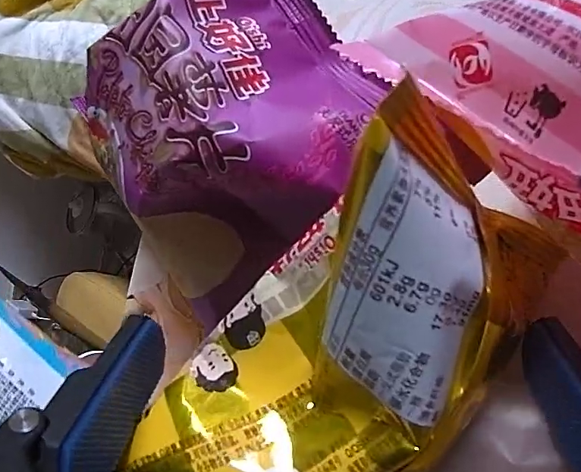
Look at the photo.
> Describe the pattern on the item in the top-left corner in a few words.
wide olive-green and white stripes
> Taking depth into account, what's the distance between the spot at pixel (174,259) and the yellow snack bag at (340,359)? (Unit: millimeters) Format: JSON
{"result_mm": 67}
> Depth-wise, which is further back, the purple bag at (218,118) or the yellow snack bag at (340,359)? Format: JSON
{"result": "purple bag"}
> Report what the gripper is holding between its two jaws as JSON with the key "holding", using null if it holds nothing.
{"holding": null}
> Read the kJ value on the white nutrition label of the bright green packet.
The packet with the white nutrition label is gold rather than bright green, and the label reads 601kJ.
